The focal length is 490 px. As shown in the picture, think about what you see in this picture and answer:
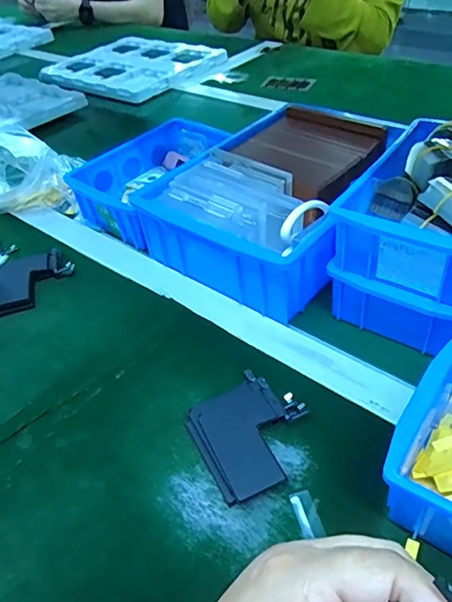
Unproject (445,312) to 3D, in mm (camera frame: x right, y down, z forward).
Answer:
(170, 9, 375)

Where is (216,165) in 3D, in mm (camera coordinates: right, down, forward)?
(-11, -152, 545)

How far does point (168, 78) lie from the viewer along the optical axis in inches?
39.70

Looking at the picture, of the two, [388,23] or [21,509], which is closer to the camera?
[21,509]

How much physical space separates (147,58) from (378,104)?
0.564 meters

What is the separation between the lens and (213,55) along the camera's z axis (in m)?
1.111

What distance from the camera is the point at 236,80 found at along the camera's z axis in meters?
1.011

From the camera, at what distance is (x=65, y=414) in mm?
403

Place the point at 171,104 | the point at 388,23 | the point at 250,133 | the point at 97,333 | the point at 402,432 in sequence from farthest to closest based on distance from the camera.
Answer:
the point at 388,23 → the point at 171,104 → the point at 250,133 → the point at 97,333 → the point at 402,432

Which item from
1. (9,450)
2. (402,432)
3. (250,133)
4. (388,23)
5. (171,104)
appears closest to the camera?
(402,432)

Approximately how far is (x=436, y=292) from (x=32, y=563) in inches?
13.46

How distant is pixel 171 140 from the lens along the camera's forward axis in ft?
2.273

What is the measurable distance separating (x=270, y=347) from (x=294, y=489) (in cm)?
13.0

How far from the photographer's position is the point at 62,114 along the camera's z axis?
93.1 cm

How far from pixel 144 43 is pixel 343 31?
487 mm

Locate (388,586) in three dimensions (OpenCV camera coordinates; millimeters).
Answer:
(57, 100, 170)

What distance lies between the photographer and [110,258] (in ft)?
1.864

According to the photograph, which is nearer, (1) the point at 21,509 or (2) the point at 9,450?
(1) the point at 21,509

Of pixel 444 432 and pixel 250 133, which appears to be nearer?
pixel 444 432

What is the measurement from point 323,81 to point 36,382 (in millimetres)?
802

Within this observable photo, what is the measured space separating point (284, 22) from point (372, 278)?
112.1 centimetres

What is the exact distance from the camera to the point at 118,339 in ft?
1.514

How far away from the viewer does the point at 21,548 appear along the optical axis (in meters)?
0.324
